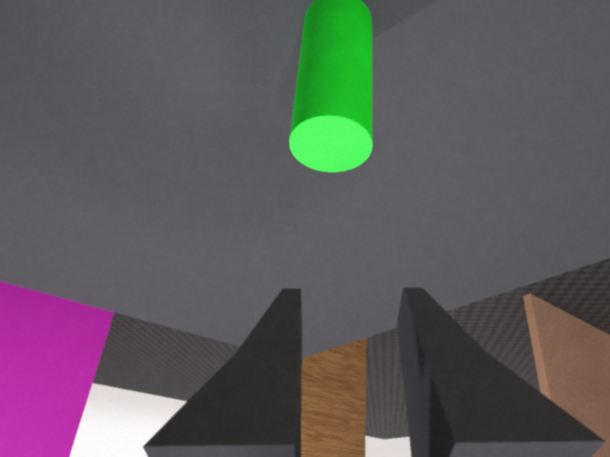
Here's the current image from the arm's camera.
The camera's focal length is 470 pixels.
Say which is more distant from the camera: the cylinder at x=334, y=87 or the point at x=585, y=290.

point at x=585, y=290

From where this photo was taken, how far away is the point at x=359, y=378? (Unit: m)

1.688

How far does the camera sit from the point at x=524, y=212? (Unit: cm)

39.9

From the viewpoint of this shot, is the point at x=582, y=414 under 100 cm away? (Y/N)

N

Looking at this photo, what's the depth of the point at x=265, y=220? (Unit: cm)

44.1

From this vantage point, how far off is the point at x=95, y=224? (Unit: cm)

47.0

